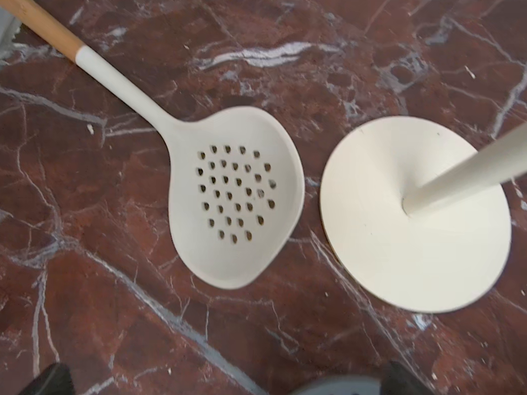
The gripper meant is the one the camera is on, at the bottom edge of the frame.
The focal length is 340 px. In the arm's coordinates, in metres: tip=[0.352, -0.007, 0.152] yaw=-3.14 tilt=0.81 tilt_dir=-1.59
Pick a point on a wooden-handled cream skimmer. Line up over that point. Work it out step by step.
Wooden-handled cream skimmer: at (234, 196)
Going straight down, the gripper lands at: (223, 344)
Error right in the picture ≈ 0.007 m
Error up in the picture ≈ 0.091 m
Picture right, in the arm's axes = (cos(yaw), sin(yaw)) = (cos(-3.14), sin(-3.14)) = (-1.000, -0.002)
Picture up, in the arm's axes = (-sin(yaw), cos(yaw)) = (0.002, -1.000)
Move = error right · picture right + error up · picture up = 0.007 · (-1.000, -0.002) + 0.091 · (0.002, -1.000) = (-0.007, -0.091) m
Target = tip + move = (0.352, -0.007) + (-0.007, -0.091) = (0.345, -0.098) m
Distance to move = √((-0.007)² + (-0.091)²) = 0.091 m
Lined up to begin with (within 0.02 m)? 0.091 ≥ 0.02, so no
